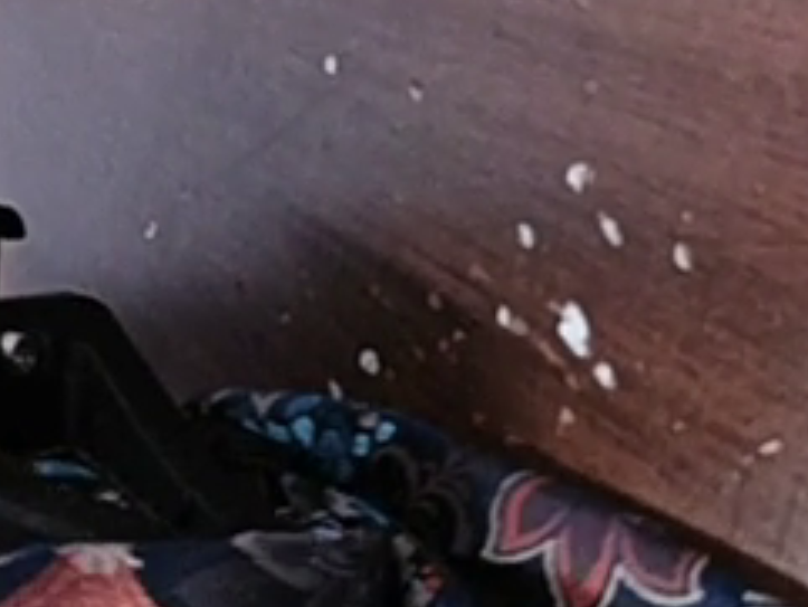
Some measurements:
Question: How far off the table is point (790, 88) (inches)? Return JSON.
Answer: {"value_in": 0.0}

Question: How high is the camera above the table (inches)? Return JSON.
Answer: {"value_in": 3.0}

